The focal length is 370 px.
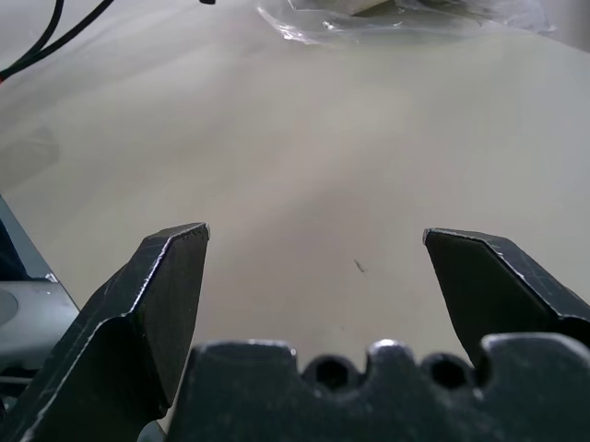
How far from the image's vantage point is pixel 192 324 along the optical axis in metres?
0.085

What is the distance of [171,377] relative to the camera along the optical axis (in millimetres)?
69

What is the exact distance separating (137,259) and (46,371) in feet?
0.078

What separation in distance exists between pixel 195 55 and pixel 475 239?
0.278 metres

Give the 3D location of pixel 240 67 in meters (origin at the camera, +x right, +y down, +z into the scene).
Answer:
(-0.039, -0.121, 0.286)

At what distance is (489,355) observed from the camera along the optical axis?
0.178 feet

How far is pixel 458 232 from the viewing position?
90mm

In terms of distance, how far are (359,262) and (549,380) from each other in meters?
0.118

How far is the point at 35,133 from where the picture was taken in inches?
9.39

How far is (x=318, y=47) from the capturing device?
30.6 centimetres

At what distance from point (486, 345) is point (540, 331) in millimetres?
14

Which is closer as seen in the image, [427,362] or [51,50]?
[427,362]

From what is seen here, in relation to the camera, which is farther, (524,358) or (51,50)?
(51,50)

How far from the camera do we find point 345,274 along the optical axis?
0.538 ft

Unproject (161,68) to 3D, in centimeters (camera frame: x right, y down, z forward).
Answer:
(-9.9, -11.8, 27.9)

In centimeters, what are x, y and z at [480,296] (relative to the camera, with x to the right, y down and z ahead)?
(4.0, 1.6, 7.6)

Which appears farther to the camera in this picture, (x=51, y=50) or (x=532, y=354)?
(x=51, y=50)

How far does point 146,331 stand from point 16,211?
0.194 metres

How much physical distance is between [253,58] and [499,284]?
0.904ft

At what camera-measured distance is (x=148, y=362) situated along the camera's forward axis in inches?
2.42

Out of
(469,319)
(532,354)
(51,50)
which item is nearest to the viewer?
(532,354)

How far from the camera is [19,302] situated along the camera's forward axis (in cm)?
33.5

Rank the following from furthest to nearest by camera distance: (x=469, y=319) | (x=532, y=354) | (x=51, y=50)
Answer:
(x=51, y=50), (x=469, y=319), (x=532, y=354)
